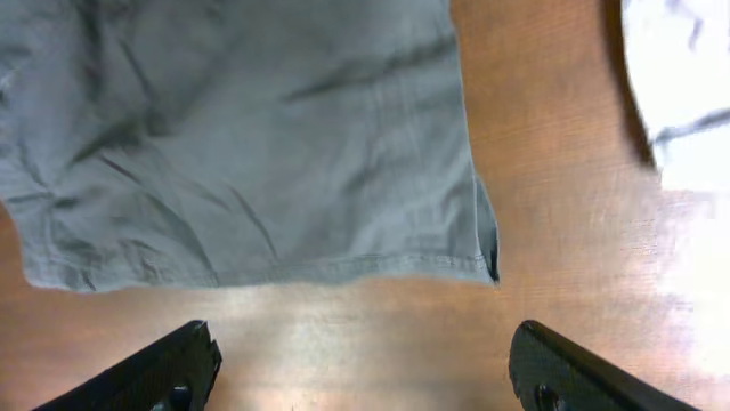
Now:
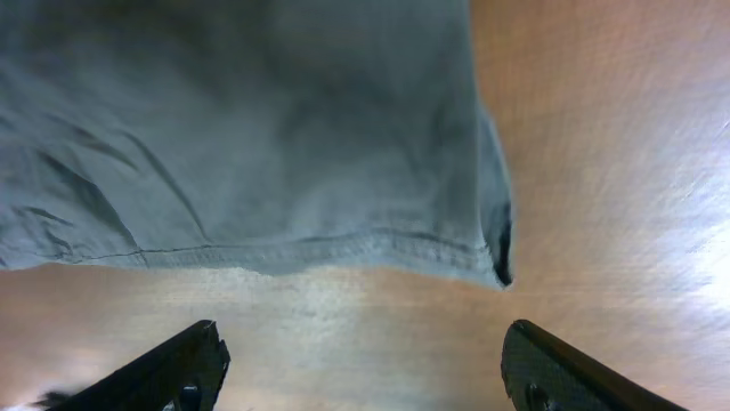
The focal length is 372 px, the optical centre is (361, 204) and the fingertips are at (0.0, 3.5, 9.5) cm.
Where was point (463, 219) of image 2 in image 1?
[467, 239]
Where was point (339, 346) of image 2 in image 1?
[374, 343]
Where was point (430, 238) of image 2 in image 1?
[446, 252]
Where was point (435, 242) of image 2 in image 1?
[450, 255]
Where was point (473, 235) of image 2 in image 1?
[474, 249]
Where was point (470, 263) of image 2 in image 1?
[472, 267]
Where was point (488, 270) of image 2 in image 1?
[484, 271]
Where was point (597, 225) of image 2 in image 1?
[550, 243]
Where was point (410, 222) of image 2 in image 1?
[433, 242]
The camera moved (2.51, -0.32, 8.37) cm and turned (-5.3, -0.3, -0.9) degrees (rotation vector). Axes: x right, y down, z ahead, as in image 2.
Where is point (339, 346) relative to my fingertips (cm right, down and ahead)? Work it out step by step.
Match in image 1: (374, 343)
Lens distortion: small
Without the rotation = (374, 343) rotated by (5.3, 0.3, 0.9) degrees = (374, 305)
Disparity in y = 305 − 346 = -41 px
Pixels from centre = 305 − 204 = 101 px
Depth = (focal length × move down − pixels from centre × move ahead) ÷ disparity = (372 × (-0.32) − 101 × 8.37) ÷ (-41) = (-119.04 − 845.37) ÷ (-41) = -964.41 ÷ (-41) = 23.5 cm
Right of the camera = (x − centre x) × depth ÷ focal length = (339 − 361) × 23.5 ÷ 372 = -1.4 cm
Down from the camera = (y − centre y) × depth ÷ focal length = (346 − 204) × 23.5 ÷ 372 = 9.0 cm
From the fingertips = (right, down, depth) − fingertips = (-1.4, 9.0, 23.5) − (0.0, 3.5, 9.5) = (-1.4, 5.5, 14.0) cm
Between the fingers? no
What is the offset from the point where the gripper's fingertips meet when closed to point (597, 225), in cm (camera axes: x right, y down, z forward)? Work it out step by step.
Match in image 1: (550, 243)
Lens distortion: small
Without the rotation = (550, 243) rotated by (5.3, 0.3, 0.9) degrees = (551, 211)
Disparity in x = 551 − 597 = -46 px
Pixels from centre = 551 − 361 = 190 px
Depth = (focal length × move right − pixels from centre × move ahead) ÷ disparity = (372 × 2.51 − 190 × 8.37) ÷ (-46) = (933.72 − 1590.3) ÷ (-46) = -656.58 ÷ (-46) = 14.3 cm
Right of the camera = (x − centre x) × depth ÷ focal length = (597 − 361) × 14.3 ÷ 372 = 9.1 cm
Down from the camera = (y − centre y) × depth ÷ focal length = (225 − 204) × 14.3 ÷ 372 = 0.8 cm
From the fingertips = (right, down, depth) − fingertips = (9.1, 0.8, 14.3) − (0.0, 3.5, 9.5) = (9.1, -2.7, 4.8) cm
Between the fingers? no
